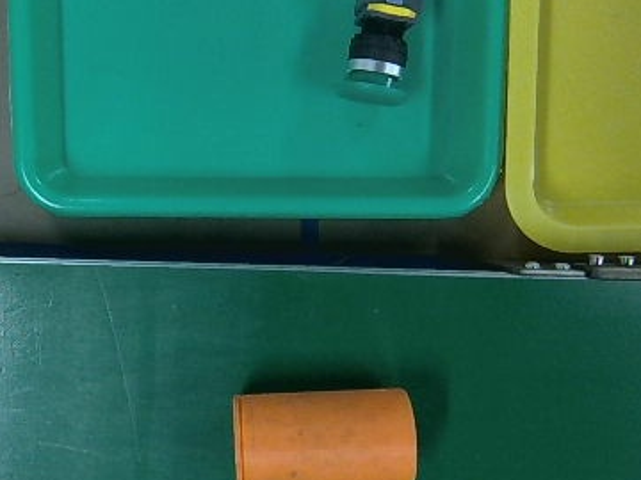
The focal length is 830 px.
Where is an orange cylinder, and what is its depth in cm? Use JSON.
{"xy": [319, 440], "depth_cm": 37.9}
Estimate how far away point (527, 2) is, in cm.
41.2
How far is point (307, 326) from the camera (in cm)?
39.8
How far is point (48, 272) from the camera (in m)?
0.393
